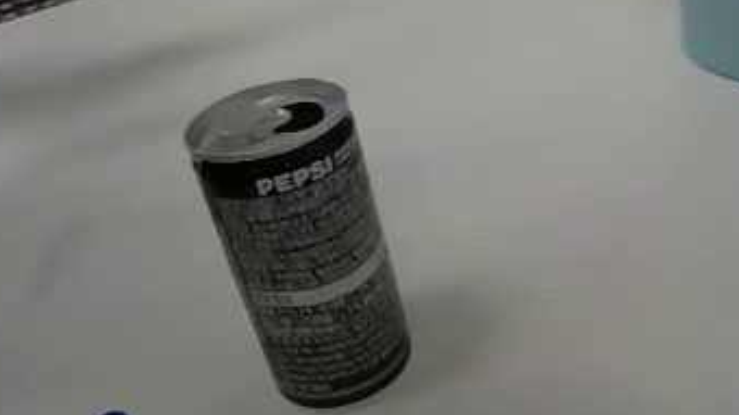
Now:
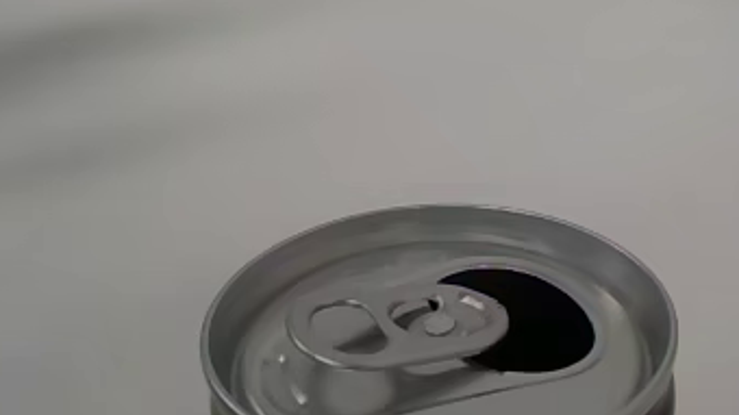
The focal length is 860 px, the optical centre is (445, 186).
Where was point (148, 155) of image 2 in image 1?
hidden
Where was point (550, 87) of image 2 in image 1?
[480, 65]
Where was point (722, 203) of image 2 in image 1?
[569, 123]
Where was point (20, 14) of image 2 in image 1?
[122, 45]
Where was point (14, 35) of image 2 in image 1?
[118, 59]
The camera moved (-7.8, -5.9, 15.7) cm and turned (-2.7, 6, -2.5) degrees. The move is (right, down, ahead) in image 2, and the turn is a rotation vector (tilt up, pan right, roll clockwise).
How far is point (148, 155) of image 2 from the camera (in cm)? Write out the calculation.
In image 1: hidden, so can't triangulate
Depth by eye ~ 35.9 cm
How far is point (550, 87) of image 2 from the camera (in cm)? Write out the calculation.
In image 1: (480, 65)
Lens distortion: small
Corrected for the turn = (480, 65) rotated by (2.7, -6, 2.5) degrees = (396, 23)
Shift in x = 396 - 550 = -154 px
Pixels from centre = 396 - 445 = -49 px
Depth = (focal length * move right - pixels from centre * move ahead) / shift = (860 * (-7.8) - (-49) * 15.7) / (-154) = (-6708 - (-769.3)) / (-154) = -5938.7 / (-154) = 38.6 cm
